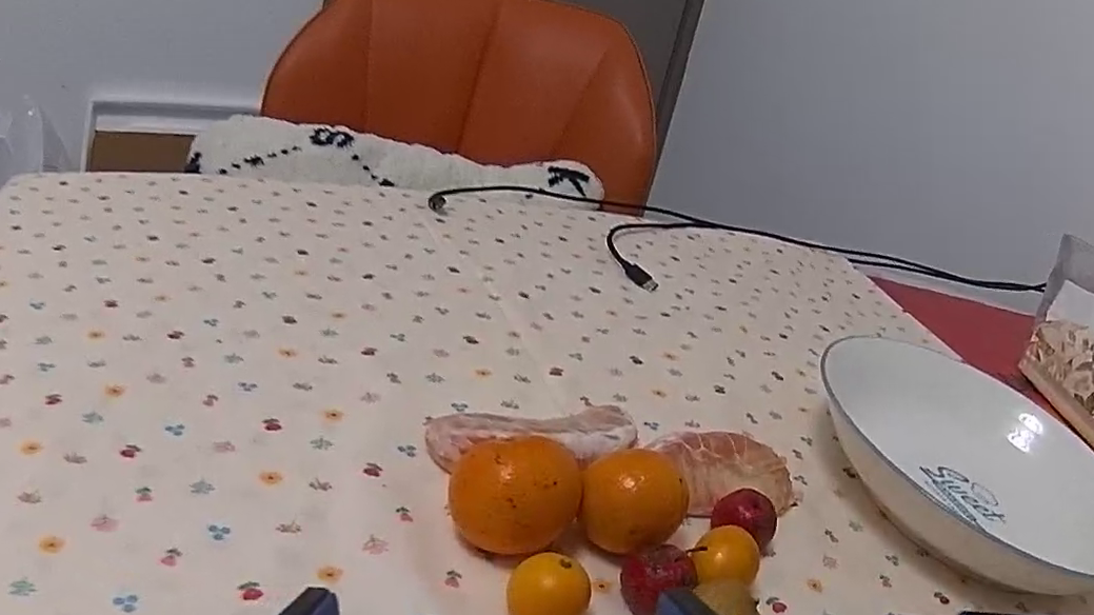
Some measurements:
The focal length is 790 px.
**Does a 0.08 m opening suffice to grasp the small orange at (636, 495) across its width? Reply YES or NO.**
YES

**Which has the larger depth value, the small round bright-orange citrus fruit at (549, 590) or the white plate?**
white plate

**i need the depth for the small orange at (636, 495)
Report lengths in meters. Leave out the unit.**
0.254

